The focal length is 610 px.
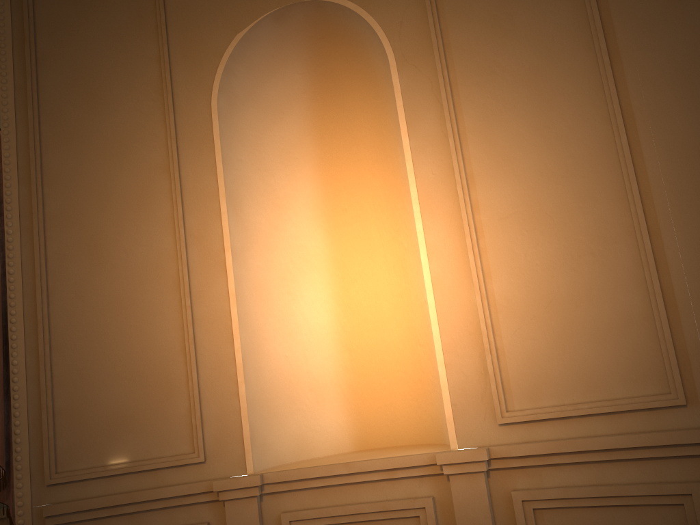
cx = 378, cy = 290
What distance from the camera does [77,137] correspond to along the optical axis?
9.87 ft

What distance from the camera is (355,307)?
323 centimetres

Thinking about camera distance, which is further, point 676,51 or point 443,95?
point 443,95

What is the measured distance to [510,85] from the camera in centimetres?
259

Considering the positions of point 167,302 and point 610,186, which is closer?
point 610,186

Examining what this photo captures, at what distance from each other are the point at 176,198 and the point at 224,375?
2.94 feet

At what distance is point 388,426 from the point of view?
3.10 meters

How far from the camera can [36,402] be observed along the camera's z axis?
2.75 metres

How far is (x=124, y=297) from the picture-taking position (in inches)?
114

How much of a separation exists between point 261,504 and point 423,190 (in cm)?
159

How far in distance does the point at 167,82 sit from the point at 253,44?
1.60 feet

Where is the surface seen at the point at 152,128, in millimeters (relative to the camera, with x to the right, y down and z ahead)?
(-1128, -810, 3037)

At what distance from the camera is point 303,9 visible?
10.2 feet

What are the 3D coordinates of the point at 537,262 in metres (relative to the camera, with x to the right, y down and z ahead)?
(0.65, -0.11, 2.47)

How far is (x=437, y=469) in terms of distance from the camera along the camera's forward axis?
254 centimetres

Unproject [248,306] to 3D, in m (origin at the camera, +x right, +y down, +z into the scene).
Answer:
(-0.64, 0.08, 2.98)

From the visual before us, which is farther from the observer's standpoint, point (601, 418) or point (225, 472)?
point (225, 472)

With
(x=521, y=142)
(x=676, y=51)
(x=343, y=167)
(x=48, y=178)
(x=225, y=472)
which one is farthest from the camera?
(x=343, y=167)

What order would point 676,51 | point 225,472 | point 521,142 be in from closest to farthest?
point 676,51 < point 521,142 < point 225,472

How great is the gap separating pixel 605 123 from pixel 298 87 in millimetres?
1747

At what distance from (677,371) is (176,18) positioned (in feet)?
9.44

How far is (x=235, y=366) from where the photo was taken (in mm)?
2823

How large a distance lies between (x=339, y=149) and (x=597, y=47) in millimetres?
1473
